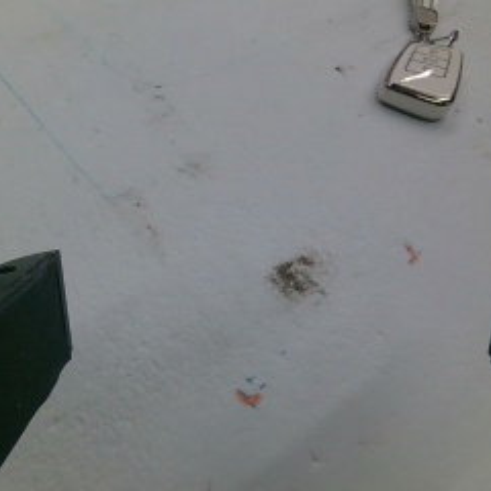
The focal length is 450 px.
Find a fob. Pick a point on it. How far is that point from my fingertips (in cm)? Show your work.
Where the fingertips would meet: pixel (273, 275), depth ≈ 11.4 cm
Fob: pixel (420, 86), depth ≈ 24.9 cm
Ahead = object depth − fingertip depth = 24.9 − 11.4 = 13.5 cm
Right of the fingertips ≈ 9.5 cm
Down from the fingertips ≈ -9.7 cm
Total distance = √(ahead² + right² + down²) = √(13.5² + 9.5² + (-9.7)²) = 19.1 cm
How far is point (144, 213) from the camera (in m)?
0.195
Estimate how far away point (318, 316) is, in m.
0.175
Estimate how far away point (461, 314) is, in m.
0.183
